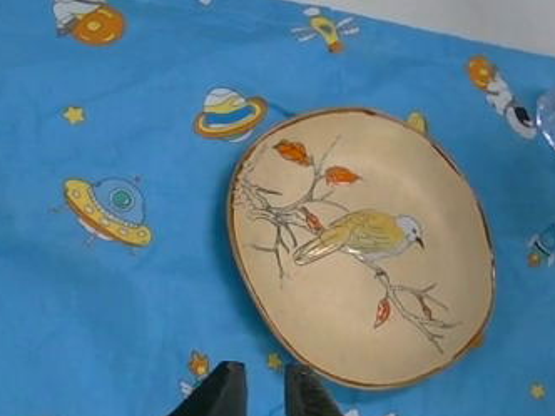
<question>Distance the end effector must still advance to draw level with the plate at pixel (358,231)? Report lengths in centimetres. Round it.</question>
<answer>24cm</answer>
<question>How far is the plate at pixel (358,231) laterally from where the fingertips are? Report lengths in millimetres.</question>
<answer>right: 56mm</answer>
